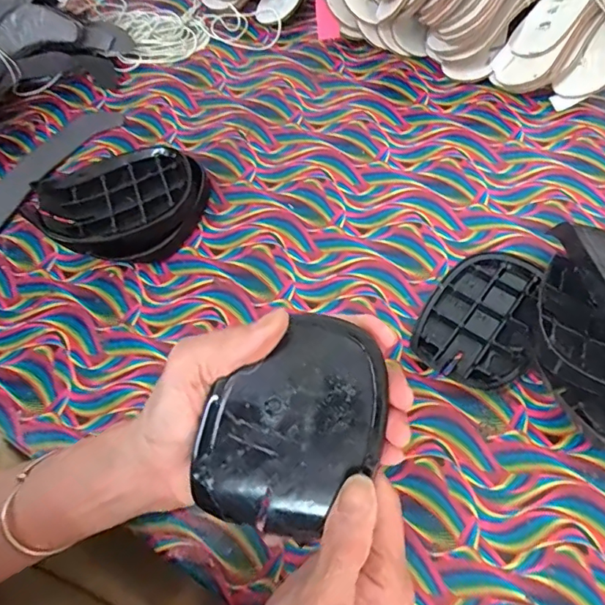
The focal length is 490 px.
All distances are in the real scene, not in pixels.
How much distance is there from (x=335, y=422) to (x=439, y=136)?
0.32 m

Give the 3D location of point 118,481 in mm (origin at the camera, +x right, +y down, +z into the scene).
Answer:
(-98, 96, 289)

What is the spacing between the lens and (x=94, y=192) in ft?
1.44

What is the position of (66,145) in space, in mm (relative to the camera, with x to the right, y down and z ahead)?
(-237, -161, 510)

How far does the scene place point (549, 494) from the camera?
12.76 inches

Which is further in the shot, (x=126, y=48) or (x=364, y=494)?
(x=126, y=48)

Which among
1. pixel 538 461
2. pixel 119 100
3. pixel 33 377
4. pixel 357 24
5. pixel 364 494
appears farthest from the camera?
pixel 119 100

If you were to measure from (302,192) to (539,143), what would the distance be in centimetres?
23.0

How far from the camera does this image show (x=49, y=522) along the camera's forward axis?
0.31 m

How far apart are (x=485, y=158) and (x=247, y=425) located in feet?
1.08

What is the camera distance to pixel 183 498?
28.5cm

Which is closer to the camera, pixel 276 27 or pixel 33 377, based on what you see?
pixel 33 377

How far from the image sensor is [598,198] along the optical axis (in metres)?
0.40

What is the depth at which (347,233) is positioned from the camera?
1.393 feet

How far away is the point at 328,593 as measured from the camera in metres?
0.24

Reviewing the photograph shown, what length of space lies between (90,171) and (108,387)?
0.19 metres

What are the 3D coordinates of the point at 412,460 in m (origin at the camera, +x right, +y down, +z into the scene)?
(0.078, 0.109, 0.346)

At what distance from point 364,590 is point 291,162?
13.89 inches

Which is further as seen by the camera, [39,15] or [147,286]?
[39,15]

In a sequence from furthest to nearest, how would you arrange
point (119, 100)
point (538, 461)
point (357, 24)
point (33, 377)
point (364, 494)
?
point (119, 100), point (357, 24), point (33, 377), point (538, 461), point (364, 494)

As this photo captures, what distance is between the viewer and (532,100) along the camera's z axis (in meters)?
0.45

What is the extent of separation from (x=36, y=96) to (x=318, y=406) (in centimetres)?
50.5

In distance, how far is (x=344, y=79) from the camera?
498 mm
